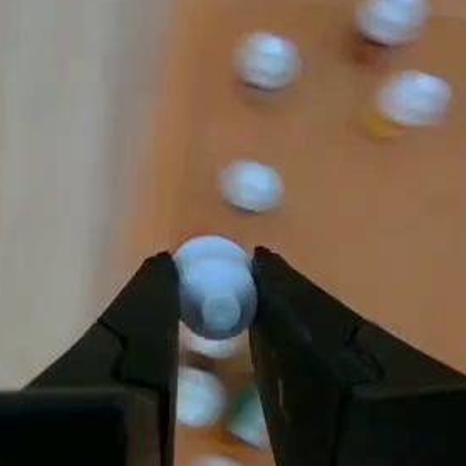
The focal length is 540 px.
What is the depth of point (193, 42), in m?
0.24
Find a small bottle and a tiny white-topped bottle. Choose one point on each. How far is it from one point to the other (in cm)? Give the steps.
Small bottle: at (413, 99), depth ≈ 19.2 cm
Tiny white-topped bottle: at (269, 57), depth ≈ 19.7 cm
Difference in the image plane ≈ 5.3 cm
Depth difference = 19.7 - 19.2 = 0.5 cm
Straight-line distance = √(difference in the image plane² + depth difference²) = √(5.3² + 0.5²) = 5.3 cm
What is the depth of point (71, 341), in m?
0.23
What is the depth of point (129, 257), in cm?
23.6
